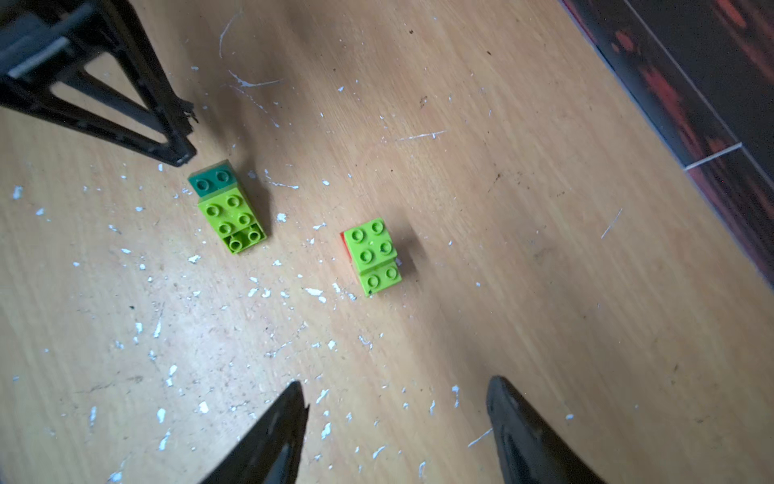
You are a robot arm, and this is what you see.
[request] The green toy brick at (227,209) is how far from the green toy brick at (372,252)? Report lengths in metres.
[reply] 0.126m
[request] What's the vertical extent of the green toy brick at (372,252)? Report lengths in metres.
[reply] 0.062m
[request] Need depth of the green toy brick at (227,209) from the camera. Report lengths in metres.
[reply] 0.222m
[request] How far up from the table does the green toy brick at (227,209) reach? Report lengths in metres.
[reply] 0.038m
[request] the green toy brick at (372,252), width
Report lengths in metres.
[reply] 0.032m
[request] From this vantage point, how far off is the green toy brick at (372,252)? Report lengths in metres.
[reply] 0.203m
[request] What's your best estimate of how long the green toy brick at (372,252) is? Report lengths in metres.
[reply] 0.051m
